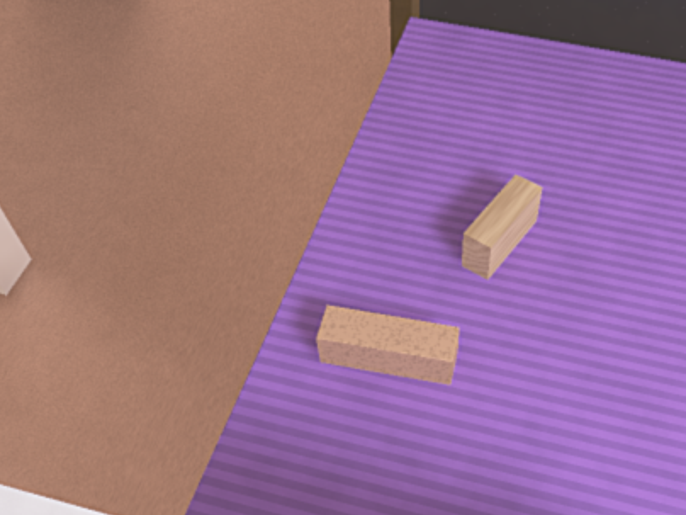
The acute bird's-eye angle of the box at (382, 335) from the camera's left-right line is 15 deg.
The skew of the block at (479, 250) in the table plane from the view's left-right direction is 51 deg.
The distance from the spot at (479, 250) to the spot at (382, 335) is 16.5 cm.
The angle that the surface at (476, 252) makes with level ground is 89 deg.
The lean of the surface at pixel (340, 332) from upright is 88 deg.
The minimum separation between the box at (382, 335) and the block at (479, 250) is 10.9 cm.
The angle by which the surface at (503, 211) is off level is 0 deg.
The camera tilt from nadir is 39 deg.
